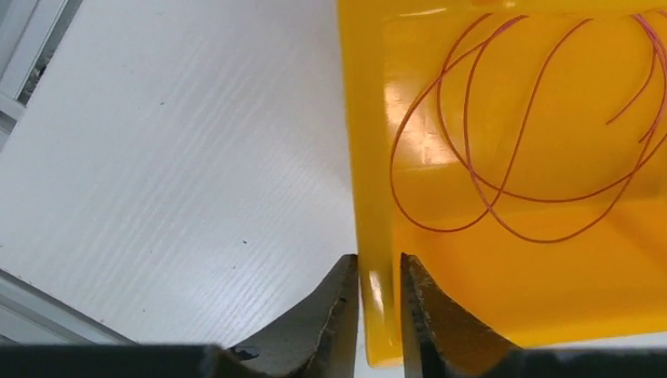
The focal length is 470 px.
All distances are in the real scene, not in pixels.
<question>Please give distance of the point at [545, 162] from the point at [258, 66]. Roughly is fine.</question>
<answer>14 centimetres</answer>
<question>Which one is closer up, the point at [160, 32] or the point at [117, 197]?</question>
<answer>The point at [160, 32]</answer>
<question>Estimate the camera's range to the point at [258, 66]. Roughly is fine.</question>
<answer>21 centimetres</answer>
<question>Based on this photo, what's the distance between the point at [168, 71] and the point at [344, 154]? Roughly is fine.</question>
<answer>9 centimetres</answer>
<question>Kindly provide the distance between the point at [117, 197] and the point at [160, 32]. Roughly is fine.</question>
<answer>9 centimetres</answer>
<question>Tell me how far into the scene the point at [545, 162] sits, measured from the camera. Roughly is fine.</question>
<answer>21 centimetres</answer>
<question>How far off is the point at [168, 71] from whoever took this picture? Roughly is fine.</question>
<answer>22 centimetres</answer>
